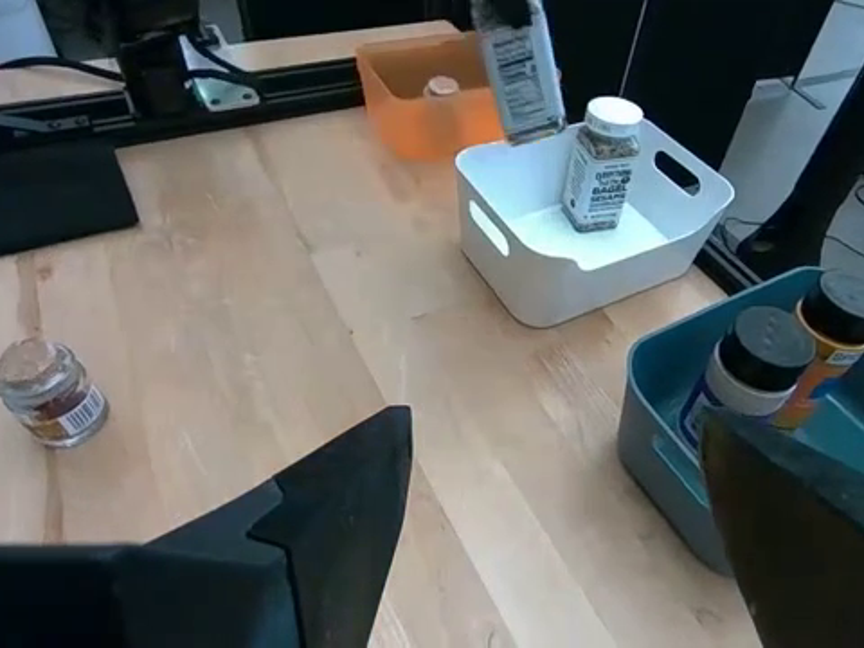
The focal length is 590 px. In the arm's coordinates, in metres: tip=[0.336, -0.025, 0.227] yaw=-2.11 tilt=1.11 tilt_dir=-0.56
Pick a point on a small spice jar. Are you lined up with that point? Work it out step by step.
Small spice jar: at (51, 396)
Spot straight below the gripper: below the image
Offset right in the image: about -0.248 m
Offset up in the image: about 0.122 m
Image right, in the arm's axes = (cos(yaw), sin(yaw)) = (cos(-2.11), sin(-2.11)) = (-0.513, -0.858)
Image up, in the arm's axes = (-sin(yaw), cos(yaw)) = (0.858, -0.513)
Move = offset right * image right + offset up * image up = -0.248 * (-0.513, -0.858) + 0.122 * (0.858, -0.513) = (0.232, 0.150) m
Goal = tip + move = (0.336, -0.025) + (0.232, 0.150) = (0.568, 0.125) m
Length of the move = sqrt(0.232^2 + 0.150^2) = 0.276 m
Lined up (within 0.02 m)? 0.276 >= 0.02, so no
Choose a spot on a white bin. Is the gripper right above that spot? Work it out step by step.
White bin: at (558, 272)
Spot straight below the gripper: below the image
Offset right in the image: about 0.034 m
Offset up in the image: about 0.238 m
Image right, in the arm's axes = (cos(yaw), sin(yaw)) = (cos(-2.11), sin(-2.11)) = (-0.513, -0.858)
Image up, in the arm's axes = (-sin(yaw), cos(yaw)) = (0.858, -0.513)
Move = offset right * image right + offset up * image up = 0.034 * (-0.513, -0.858) + 0.238 * (0.858, -0.513) = (0.187, -0.151) m
Goal = tip + move = (0.336, -0.025) + (0.187, -0.151) = (0.523, -0.176) m
Length of the move = sqrt(0.187^2 + (-0.151)^2) = 0.240 m
Lined up (within 0.02 m)? 0.240 >= 0.02, so no
